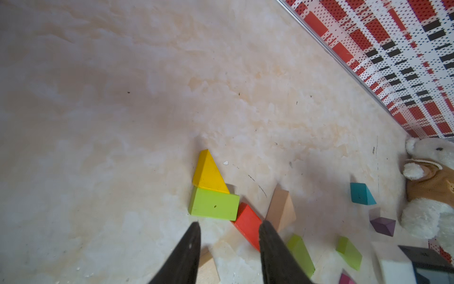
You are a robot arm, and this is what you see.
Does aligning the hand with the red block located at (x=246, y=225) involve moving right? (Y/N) Y
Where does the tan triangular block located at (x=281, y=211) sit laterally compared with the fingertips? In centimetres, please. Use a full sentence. The arm's lateral step to align the jaws with the tan triangular block located at (x=281, y=211) is 7.5 centimetres to the right.
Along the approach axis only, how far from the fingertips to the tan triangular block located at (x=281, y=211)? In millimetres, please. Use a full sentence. Depth-wise, along the approach, the tan triangular block located at (x=281, y=211) lies in front of the fingers by 99 millimetres.
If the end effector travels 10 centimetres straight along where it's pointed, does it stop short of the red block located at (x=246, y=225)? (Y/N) N
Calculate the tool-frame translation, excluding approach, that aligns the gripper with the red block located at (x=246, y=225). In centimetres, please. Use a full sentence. In the tool frame, pointing the fingers straight at the red block located at (x=246, y=225) calls for a shift of 2.3 centimetres to the right and 9.9 centimetres down.
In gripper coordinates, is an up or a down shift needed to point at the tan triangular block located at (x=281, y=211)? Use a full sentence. To aim directly at the tan triangular block located at (x=281, y=211), the end effector must shift, in its own frame, down.
